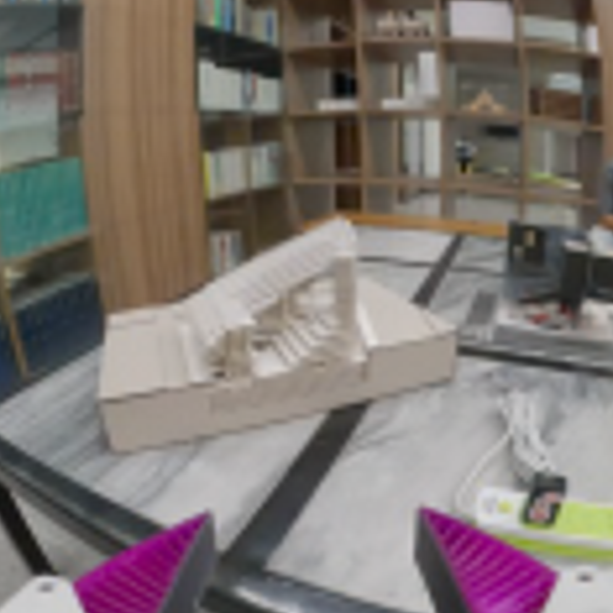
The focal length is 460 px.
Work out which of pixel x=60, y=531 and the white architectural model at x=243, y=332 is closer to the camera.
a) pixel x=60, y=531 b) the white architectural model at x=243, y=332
b) the white architectural model at x=243, y=332
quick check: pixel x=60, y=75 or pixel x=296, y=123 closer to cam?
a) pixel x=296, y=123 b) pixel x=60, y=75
b) pixel x=60, y=75
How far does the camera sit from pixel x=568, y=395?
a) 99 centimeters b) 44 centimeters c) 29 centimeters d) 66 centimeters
d) 66 centimeters
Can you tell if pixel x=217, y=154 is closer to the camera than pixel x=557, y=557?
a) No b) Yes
a) No
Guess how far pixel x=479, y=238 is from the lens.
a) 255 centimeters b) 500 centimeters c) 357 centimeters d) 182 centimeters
d) 182 centimeters
